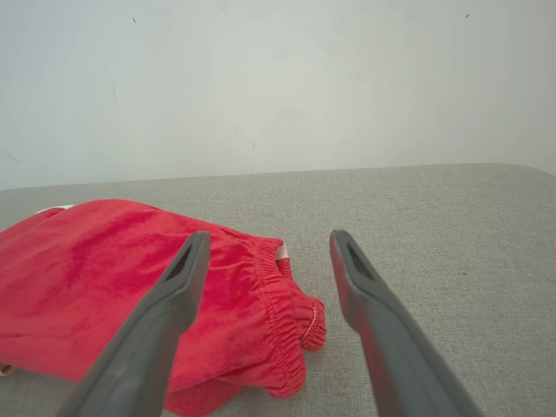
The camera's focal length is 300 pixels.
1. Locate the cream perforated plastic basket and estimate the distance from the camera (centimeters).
no cream perforated plastic basket in this image
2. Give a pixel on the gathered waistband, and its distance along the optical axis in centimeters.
286,295, 16.7 cm
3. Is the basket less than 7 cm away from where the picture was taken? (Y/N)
no basket visible
